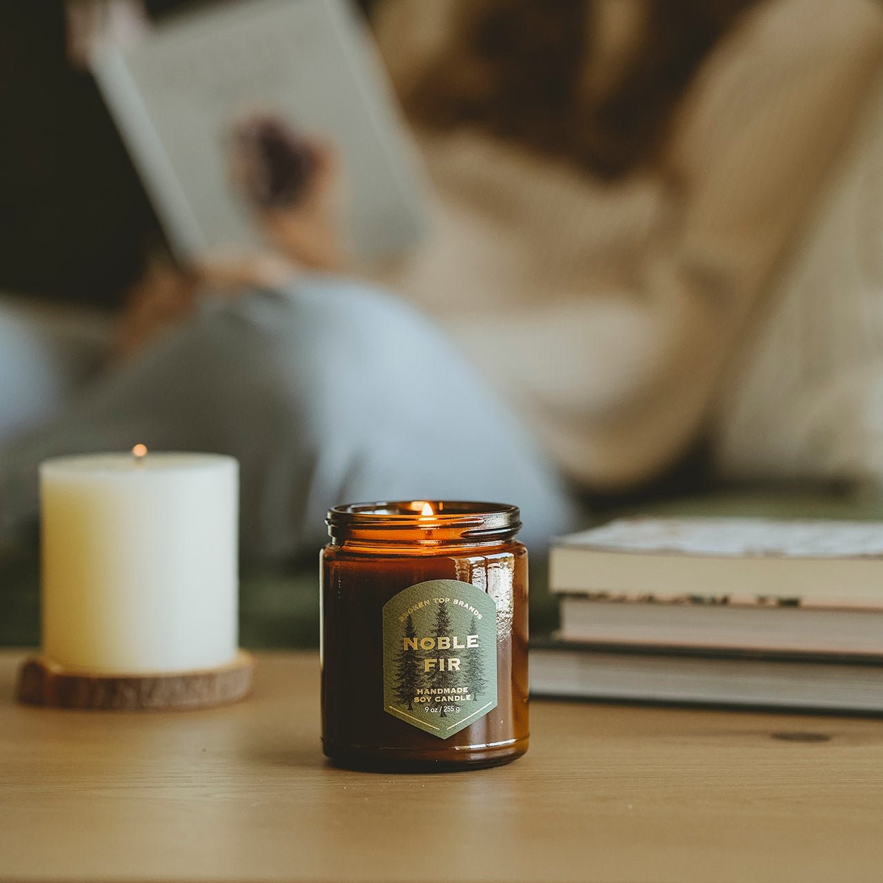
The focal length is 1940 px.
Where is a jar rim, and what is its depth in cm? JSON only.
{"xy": [415, 519], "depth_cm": 65.4}
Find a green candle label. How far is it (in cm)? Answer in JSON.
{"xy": [440, 655], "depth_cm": 65.0}
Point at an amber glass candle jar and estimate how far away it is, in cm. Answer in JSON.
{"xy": [425, 635], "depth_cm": 65.0}
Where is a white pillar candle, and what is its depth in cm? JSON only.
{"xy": [141, 561], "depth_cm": 76.9}
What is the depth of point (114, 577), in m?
0.770
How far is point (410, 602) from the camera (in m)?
0.650
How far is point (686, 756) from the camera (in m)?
0.684
